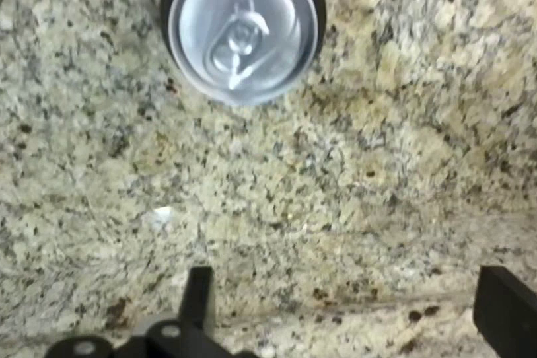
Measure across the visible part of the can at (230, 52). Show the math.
True size ≈ 5.6 cm
Opposite edges: (170, 52), (318, 52)
Apparent size = 318 - 170 = 148 px
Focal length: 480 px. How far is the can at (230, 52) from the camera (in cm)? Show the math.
Distance from the camera = focal length · true size / apparent size = 480 · 5.6 / 148 = 18.2 cm
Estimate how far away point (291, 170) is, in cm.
35.9
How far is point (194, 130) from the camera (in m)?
0.34
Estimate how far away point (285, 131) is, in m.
0.34
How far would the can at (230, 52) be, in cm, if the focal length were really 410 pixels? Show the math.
Distance from the camera = focal length · true size / apparent size = 410 · 5.6 / 148 = 15.5 cm
